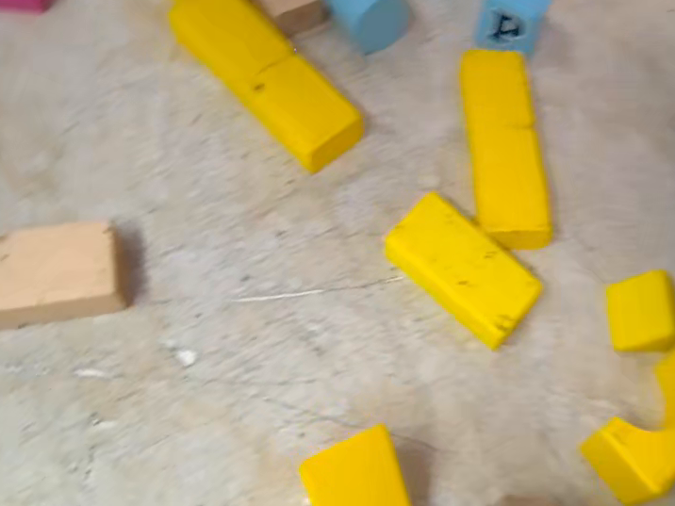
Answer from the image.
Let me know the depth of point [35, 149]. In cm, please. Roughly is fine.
about 29 centimetres
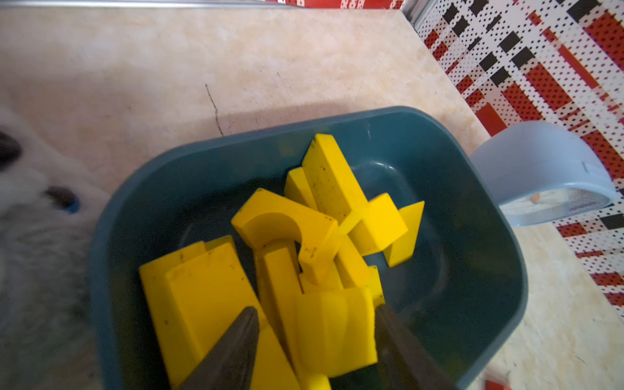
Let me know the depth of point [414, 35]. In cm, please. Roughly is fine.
about 37 centimetres
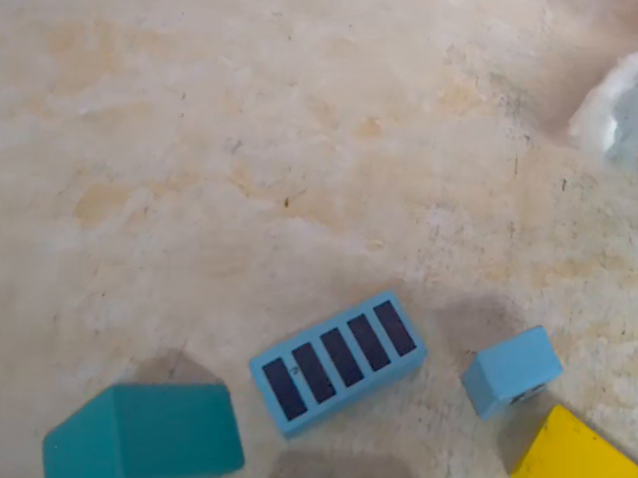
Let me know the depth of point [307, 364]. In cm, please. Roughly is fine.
about 21 centimetres
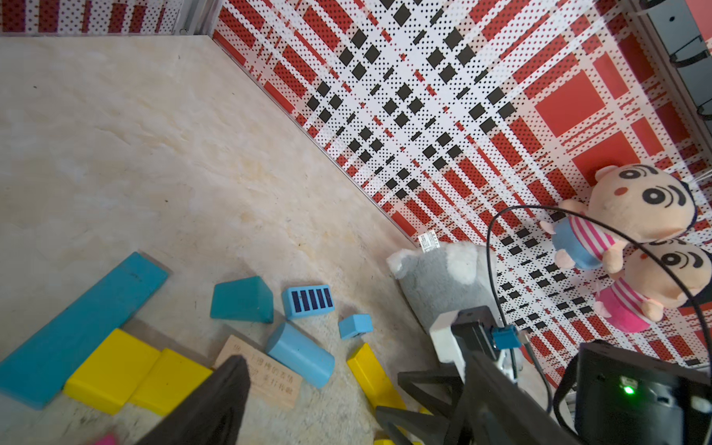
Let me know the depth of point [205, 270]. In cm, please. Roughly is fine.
about 24 centimetres
